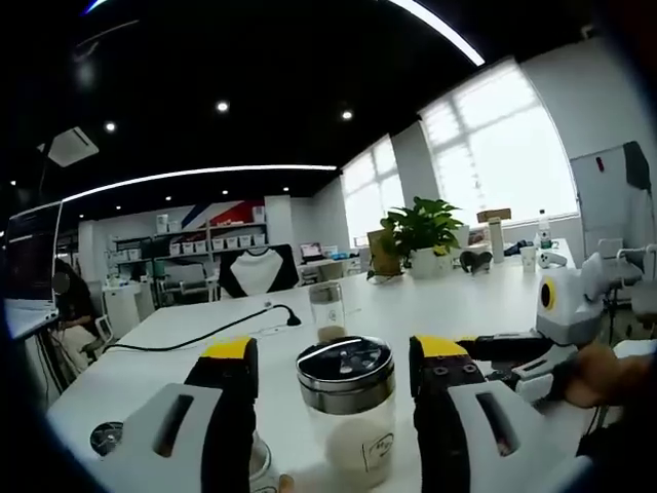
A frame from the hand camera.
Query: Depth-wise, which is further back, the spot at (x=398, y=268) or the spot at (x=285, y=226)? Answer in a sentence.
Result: I'd go with the spot at (x=285, y=226).
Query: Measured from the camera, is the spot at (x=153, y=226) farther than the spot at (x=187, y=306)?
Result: Yes
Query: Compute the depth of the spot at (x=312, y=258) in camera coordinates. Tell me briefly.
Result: 3.53 m.
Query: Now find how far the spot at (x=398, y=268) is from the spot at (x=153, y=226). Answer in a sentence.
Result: My estimate is 5.56 m.
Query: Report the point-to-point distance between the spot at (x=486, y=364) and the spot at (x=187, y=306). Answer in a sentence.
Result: The distance is about 1.12 m.
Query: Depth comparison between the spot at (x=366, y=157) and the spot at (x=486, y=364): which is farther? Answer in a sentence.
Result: The farther one is the spot at (x=366, y=157).
